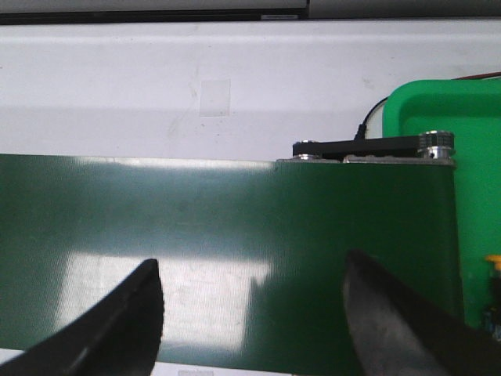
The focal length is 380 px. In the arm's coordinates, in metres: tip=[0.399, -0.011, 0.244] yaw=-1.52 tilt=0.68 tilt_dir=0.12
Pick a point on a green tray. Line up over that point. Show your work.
Green tray: pixel (462, 107)
Spot straight below the gripper: (270, 297)
Offset right in the picture ~ 0.169 m
Offset up in the picture ~ 0.154 m
Picture right, in the arm's axes = (cos(yaw), sin(yaw)) = (cos(-1.52), sin(-1.52)) = (0.051, -0.999)
Picture up, in the arm's axes = (-sin(yaw), cos(yaw)) = (0.999, 0.051)
Move = offset right * picture right + offset up * picture up = 0.169 * (0.051, -0.999) + 0.154 * (0.999, 0.051) = (0.162, -0.161) m
New position = tip + move = (0.399, -0.011) + (0.162, -0.161) = (0.561, -0.172) m
Distance to move = sqrt(0.162**2 + (-0.161)**2) = 0.228 m
Lined up to begin with (within 0.02 m)? 0.228 >= 0.02, so no
